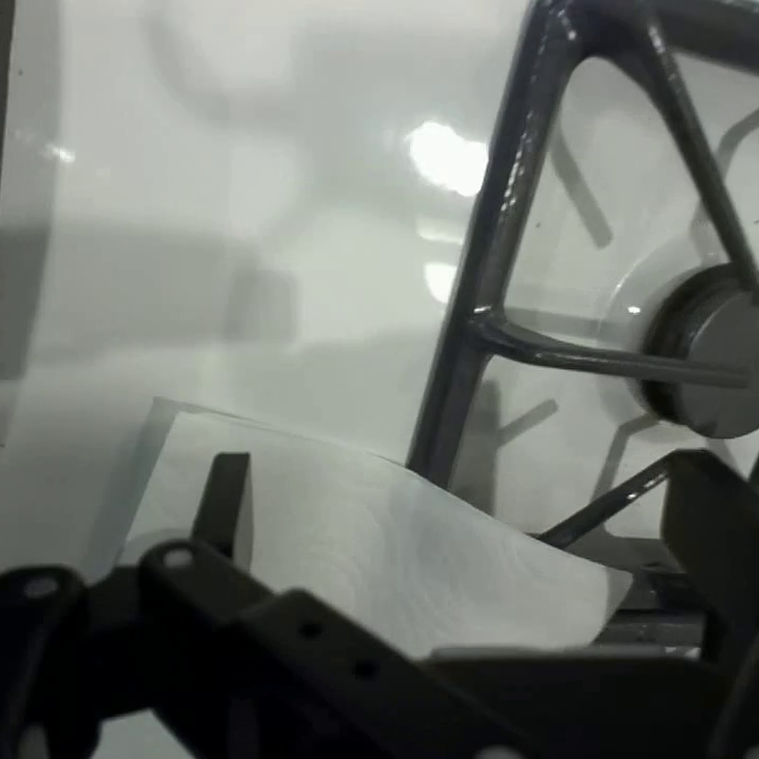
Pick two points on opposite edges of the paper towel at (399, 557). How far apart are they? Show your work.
Real span ~ 16.5 cm
Edge pixels: (149, 477), (606, 623)
Span in the image = sqrt((606 - 149)**2 + (623 - 477)**2) = 480 px
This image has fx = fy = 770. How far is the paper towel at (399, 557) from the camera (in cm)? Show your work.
Depth = focal length * real span / span in the image = 770 * 16.5 / 480 = 26.5 cm
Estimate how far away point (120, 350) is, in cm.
24.1
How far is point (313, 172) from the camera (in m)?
0.236
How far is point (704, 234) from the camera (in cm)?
30.3
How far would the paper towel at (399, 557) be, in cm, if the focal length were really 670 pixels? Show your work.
Depth = focal length * real span / span in the image = 670 * 16.5 / 480 = 23.0 cm
